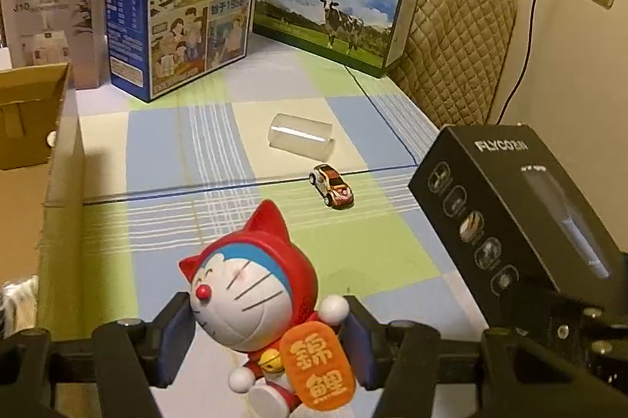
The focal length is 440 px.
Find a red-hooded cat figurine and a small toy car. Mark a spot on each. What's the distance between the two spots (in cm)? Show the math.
Red-hooded cat figurine: pixel (257, 289), depth ~ 13.4 cm
Small toy car: pixel (332, 184), depth ~ 48.8 cm
Offset across the image ~ 8.5 cm
Depth offset = 48.8 - 13.4 = 35.4 cm
Distance = sqrt(offset across the image**2 + depth offset**2) = sqrt(8.5**2 + 35.4**2) = 36.4 cm
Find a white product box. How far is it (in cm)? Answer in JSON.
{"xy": [52, 12], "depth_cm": 51.6}
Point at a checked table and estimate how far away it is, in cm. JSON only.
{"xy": [186, 154], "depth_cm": 52.7}
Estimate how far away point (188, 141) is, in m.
0.547
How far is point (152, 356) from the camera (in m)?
0.102
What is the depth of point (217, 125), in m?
0.577
